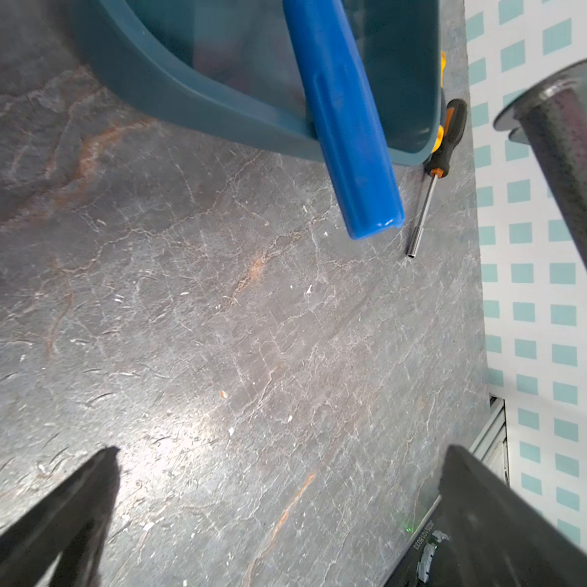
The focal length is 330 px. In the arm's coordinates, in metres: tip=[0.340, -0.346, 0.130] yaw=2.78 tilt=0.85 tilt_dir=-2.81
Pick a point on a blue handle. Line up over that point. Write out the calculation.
Blue handle: pixel (341, 104)
Where the gripper would land: (142, 388)
Offset right in the image: about 0.050 m
Offset up in the image: about 0.126 m
Image right, in the arm's axes = (cos(yaw), sin(yaw)) = (cos(2.78), sin(2.78)) = (-0.935, 0.354)
Image up, in the arm's axes = (-sin(yaw), cos(yaw)) = (-0.354, -0.935)
Move = offset right * image right + offset up * image up = 0.050 * (-0.935, 0.354) + 0.126 * (-0.354, -0.935) = (-0.091, -0.100) m
Goal = tip + move = (0.340, -0.346) + (-0.091, -0.100) = (0.249, -0.446) m
Distance to move = sqrt((-0.091)^2 + (-0.100)^2) = 0.135 m
Lined up already (within 0.02 m)? 0.135 >= 0.02, so no
